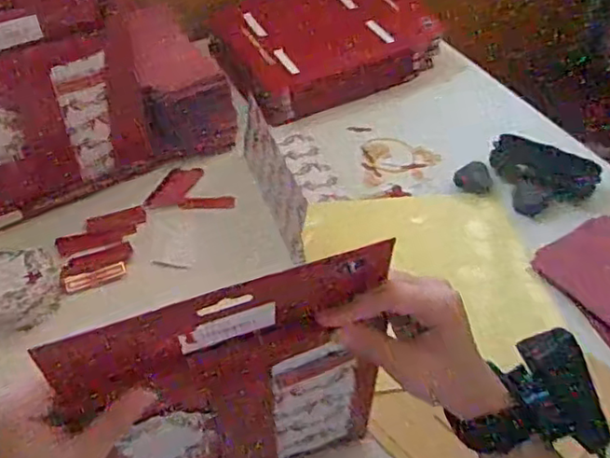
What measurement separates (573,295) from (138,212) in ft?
1.451

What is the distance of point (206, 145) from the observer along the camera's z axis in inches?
28.35

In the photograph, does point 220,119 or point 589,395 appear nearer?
point 589,395

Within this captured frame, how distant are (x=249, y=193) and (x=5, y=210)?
9.99 inches

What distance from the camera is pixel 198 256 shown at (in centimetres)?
61.7

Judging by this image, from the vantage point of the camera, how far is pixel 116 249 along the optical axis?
615mm

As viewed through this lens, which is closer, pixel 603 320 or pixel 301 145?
pixel 603 320

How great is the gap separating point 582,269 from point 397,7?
438 mm

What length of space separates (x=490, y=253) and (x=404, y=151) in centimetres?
15.7

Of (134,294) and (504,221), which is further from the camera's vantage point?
(504,221)

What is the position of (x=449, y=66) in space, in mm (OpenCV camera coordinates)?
(193, -219, 834)

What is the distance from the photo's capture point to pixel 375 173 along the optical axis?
0.710 m

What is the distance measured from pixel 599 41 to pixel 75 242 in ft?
2.728

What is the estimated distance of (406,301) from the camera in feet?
1.179

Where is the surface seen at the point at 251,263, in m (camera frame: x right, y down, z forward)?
(-0.053, 0.033, 0.608)

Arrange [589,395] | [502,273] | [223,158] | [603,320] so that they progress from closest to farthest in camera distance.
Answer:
[589,395] < [603,320] < [502,273] < [223,158]

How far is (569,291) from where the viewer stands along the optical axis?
0.599 m

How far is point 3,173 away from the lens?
60.5cm

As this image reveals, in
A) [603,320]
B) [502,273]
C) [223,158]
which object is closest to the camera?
[603,320]

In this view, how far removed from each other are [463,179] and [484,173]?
24mm

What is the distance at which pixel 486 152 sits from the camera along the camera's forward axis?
70.2cm

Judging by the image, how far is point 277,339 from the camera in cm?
35.9

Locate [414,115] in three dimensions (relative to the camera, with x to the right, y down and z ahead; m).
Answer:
(0.139, -0.146, 0.788)
